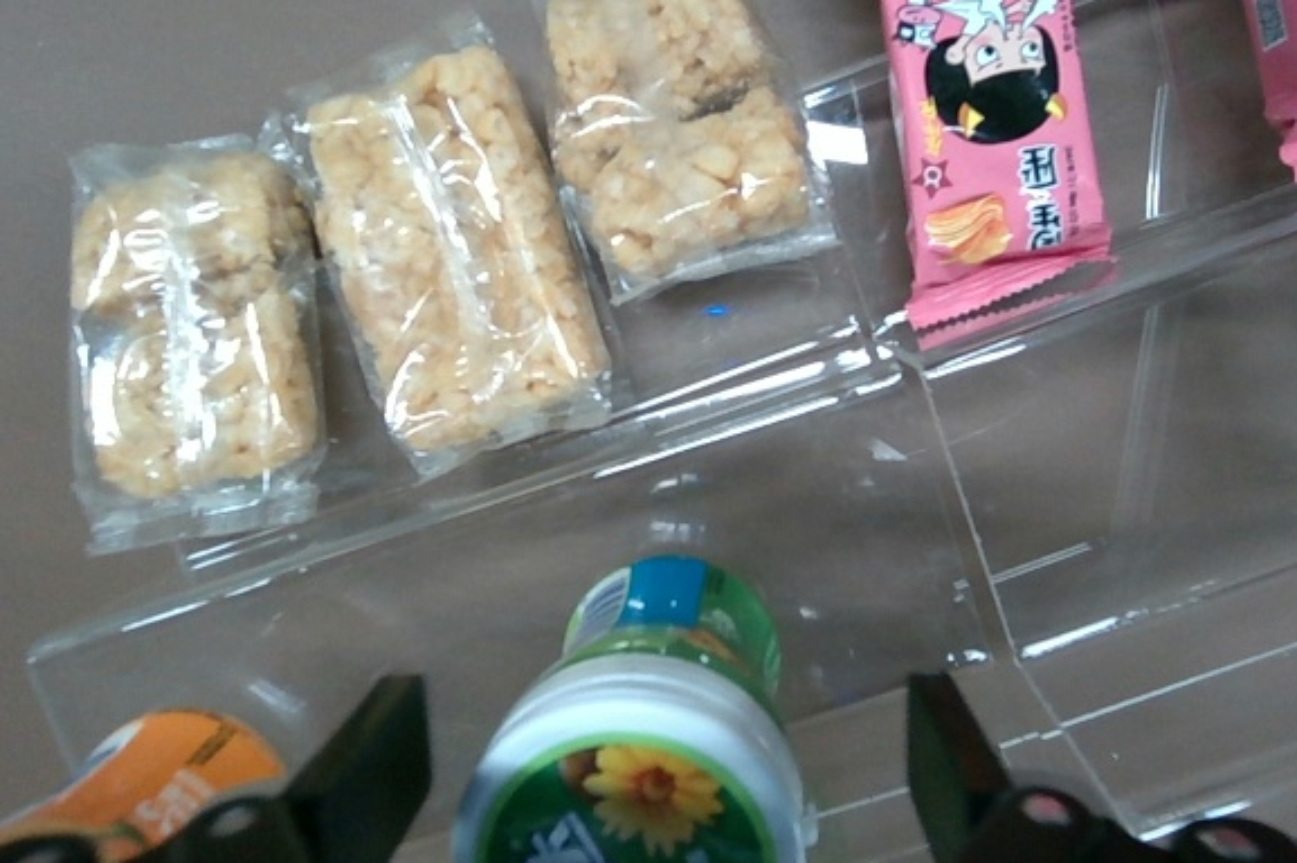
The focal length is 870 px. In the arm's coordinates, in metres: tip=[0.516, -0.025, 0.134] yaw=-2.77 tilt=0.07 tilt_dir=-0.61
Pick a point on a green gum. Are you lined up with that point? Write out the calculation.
Green gum: pixel (637, 794)
Going straight down, the gripper lands at: (674, 687)
Error right in the picture: about -0.003 m
Error up in the picture: about -0.004 m
Picture right, in the arm's axes = (cos(yaw), sin(yaw)) = (cos(-2.77), sin(-2.77)) = (-0.932, -0.363)
Picture up, in the arm's axes = (-sin(yaw), cos(yaw)) = (0.363, -0.932)
Move = error right * picture right + error up * picture up = -0.003 * (-0.932, -0.363) + (-0.004) * (0.363, -0.932) = (0.001, 0.005) m
New position = tip + move = (0.516, -0.025) + (0.001, 0.005) = (0.517, -0.020) m
Distance to move = sqrt(0.001^2 + 0.005^2) = 0.005 m
Lined up (within 0.02 m)? 0.005 < 0.02, so yes
